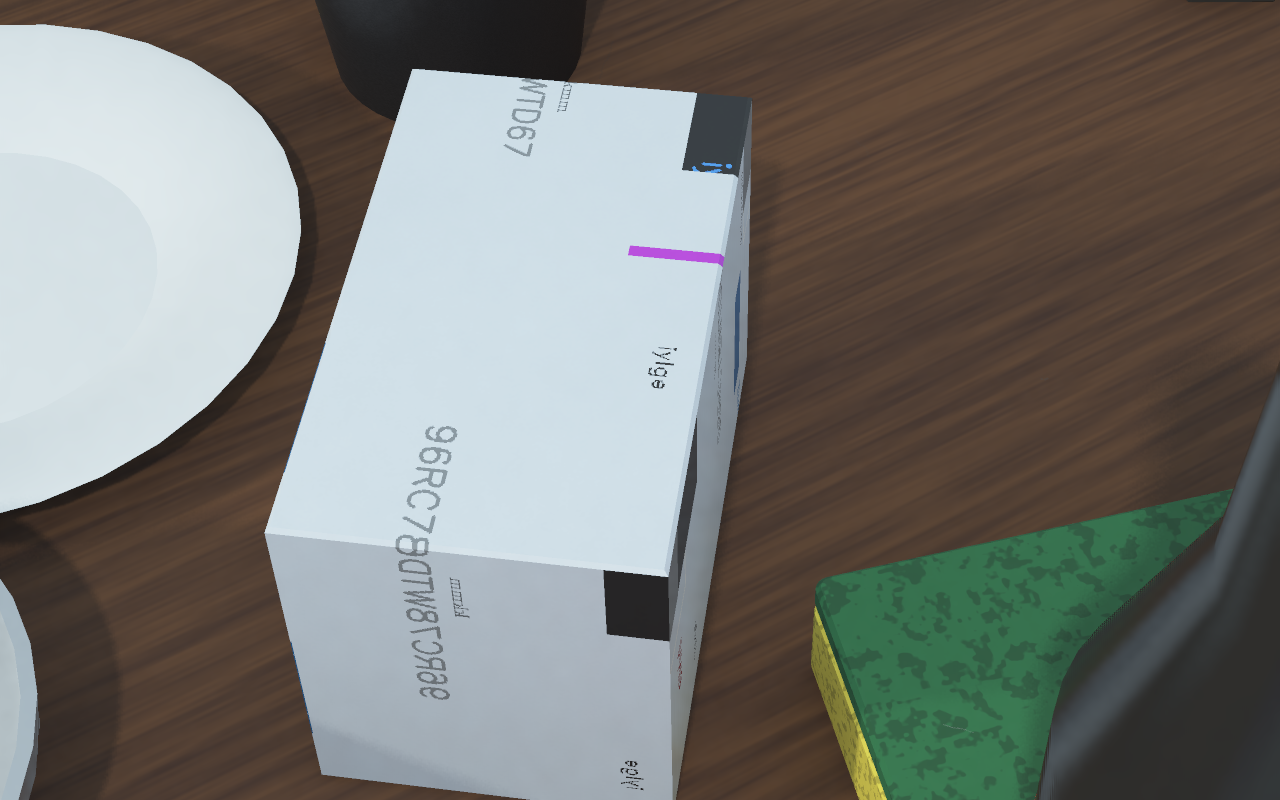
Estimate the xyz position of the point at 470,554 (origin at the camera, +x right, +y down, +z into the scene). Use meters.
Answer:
(-0.029, 0.026, 0.394)

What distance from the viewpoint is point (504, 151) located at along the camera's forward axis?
0.457 meters

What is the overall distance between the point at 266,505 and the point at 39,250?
0.315ft

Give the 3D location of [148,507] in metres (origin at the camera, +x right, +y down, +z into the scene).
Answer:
(-0.106, 0.023, 0.503)

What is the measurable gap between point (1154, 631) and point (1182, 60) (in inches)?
13.38

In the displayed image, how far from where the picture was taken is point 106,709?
469 mm

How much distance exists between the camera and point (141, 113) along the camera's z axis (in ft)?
1.863

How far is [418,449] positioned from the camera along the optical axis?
1.338 feet

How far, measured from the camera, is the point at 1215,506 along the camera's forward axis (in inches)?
18.15

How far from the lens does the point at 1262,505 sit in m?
0.250

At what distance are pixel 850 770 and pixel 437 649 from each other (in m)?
0.089

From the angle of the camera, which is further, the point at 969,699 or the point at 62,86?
the point at 62,86

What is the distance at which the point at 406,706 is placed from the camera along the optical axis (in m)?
0.433

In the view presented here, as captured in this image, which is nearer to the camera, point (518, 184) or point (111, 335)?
point (518, 184)

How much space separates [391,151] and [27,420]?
115 mm

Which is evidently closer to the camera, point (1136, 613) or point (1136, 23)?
point (1136, 613)

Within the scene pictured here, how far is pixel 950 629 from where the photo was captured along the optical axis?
1.454 ft
